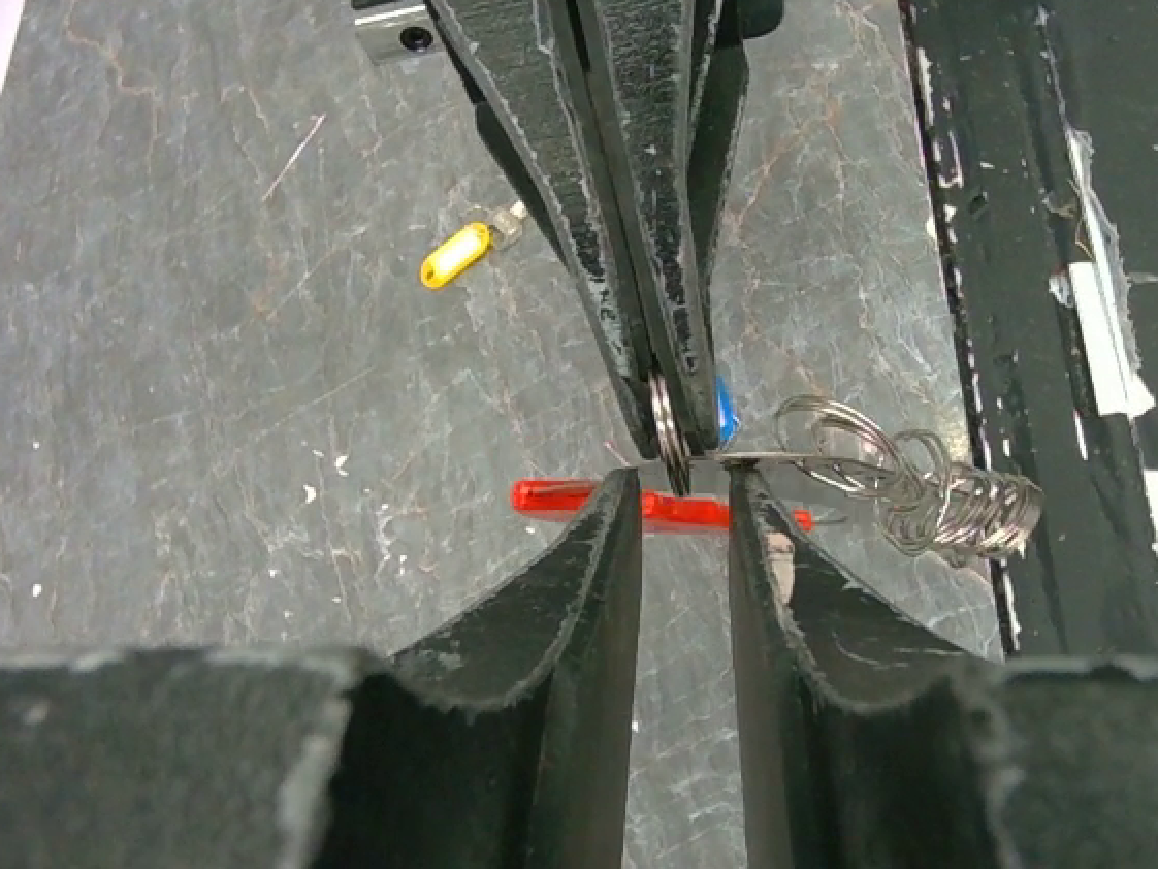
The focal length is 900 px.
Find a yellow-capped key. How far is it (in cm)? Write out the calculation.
Location: (463, 248)
Edge pixels: (421, 281), (490, 228)
Size in the image = sqrt((490 - 421)**2 + (281 - 228)**2) = 87 px
Physical size ~ 5.1 cm
Distance from the camera = focal length * physical size / size in the image = 900 * 5.1 / 87 = 52.8 cm
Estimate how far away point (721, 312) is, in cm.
44.1
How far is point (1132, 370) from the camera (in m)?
0.368
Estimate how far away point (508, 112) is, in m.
0.117
